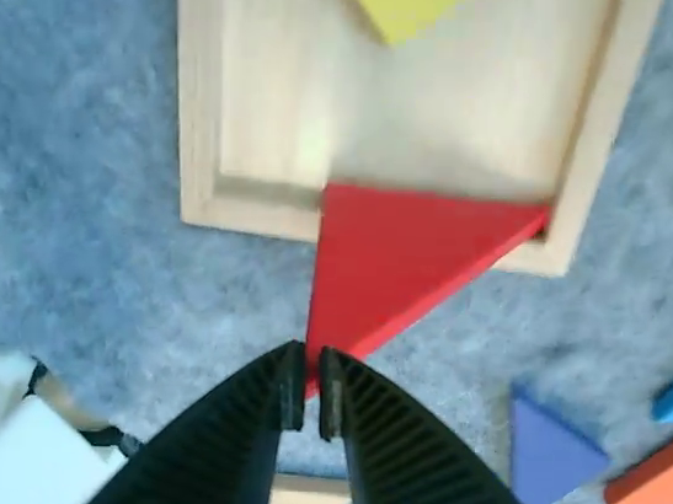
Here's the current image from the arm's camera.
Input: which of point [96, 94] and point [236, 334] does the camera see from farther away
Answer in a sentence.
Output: The farther one is point [236, 334].
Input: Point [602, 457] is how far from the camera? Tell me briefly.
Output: About 195 millimeters from the camera.
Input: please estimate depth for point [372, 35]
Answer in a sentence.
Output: The depth is 153 millimeters.
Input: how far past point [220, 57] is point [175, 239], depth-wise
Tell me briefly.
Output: 26 millimeters farther.
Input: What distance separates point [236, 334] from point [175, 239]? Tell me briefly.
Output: Just about 41 millimeters.
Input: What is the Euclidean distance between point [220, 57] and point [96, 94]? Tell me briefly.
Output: Around 40 millimeters, point to point.
